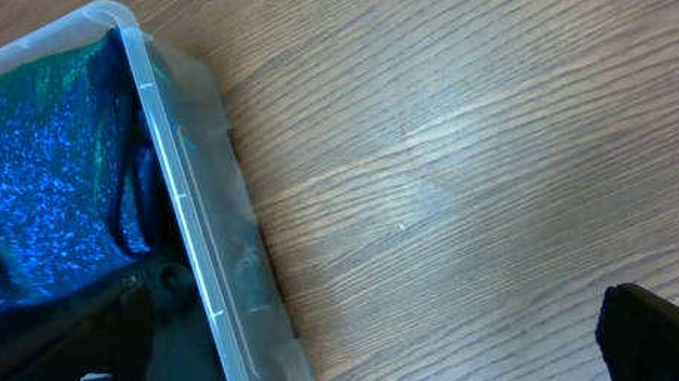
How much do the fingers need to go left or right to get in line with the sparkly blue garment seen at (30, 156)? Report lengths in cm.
left: 24

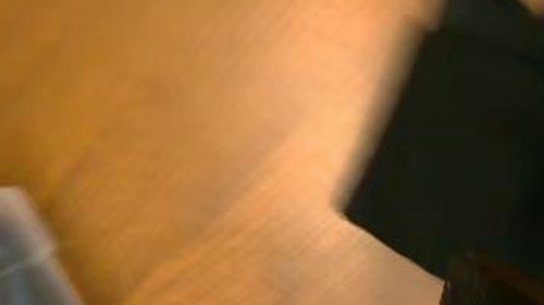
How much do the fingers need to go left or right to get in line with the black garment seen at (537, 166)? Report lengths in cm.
right: 20

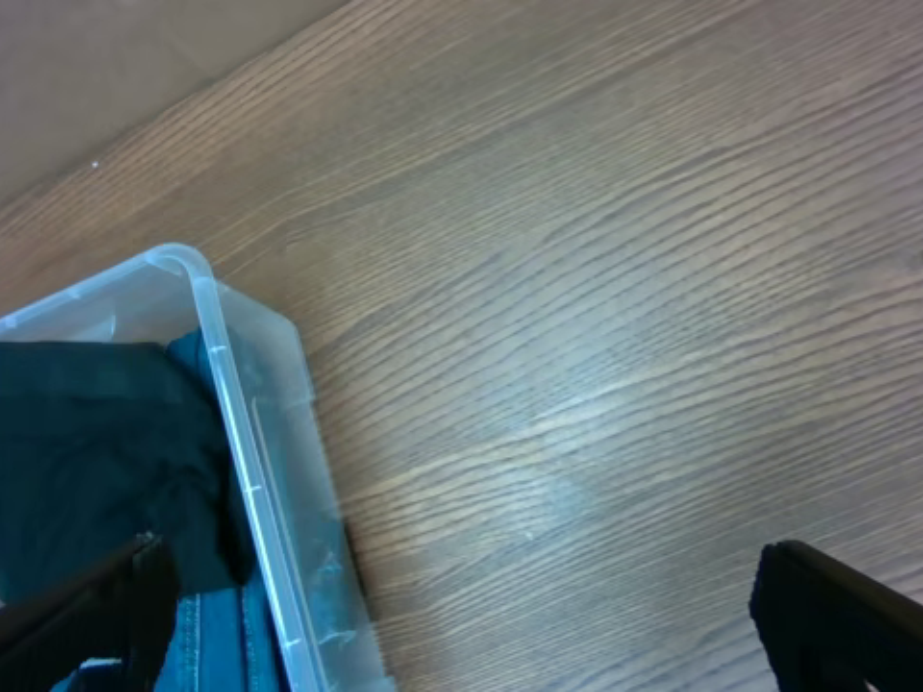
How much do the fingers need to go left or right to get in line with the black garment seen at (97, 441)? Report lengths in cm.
left: 23

